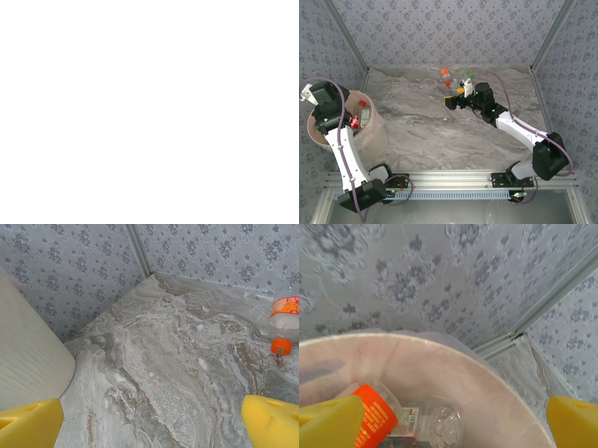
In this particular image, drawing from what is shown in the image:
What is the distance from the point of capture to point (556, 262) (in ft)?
1.19

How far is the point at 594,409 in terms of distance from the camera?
0.07 metres

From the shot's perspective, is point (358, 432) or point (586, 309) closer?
point (358, 432)

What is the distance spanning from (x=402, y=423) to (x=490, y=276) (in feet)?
0.72

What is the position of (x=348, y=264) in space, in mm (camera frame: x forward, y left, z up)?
(141, 75, 54)

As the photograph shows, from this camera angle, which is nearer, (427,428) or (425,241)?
(425,241)

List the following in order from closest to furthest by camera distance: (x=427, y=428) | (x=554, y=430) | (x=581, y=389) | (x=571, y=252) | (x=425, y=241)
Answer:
(x=554, y=430)
(x=425, y=241)
(x=427, y=428)
(x=571, y=252)
(x=581, y=389)

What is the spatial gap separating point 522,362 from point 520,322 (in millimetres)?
140

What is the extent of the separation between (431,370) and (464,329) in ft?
0.76

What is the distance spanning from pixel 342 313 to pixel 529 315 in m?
0.56

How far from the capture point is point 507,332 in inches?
25.80

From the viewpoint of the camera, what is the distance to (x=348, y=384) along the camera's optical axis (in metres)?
0.18

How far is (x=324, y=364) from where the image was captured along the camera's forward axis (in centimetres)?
14.9

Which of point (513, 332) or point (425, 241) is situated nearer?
point (425, 241)

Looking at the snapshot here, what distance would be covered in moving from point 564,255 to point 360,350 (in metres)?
0.40

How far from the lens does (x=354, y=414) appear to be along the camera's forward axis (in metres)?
0.09

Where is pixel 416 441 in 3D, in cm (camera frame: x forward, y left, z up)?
(18.8, 3.2, -10.6)

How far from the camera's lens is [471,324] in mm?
399

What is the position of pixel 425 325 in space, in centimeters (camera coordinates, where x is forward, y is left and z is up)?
(29.1, 3.5, 1.7)

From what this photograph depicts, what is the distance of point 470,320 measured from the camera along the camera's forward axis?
1.246ft

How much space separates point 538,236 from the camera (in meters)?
0.25

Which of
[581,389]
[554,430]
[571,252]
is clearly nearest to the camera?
[554,430]

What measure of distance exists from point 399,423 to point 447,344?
9.7cm
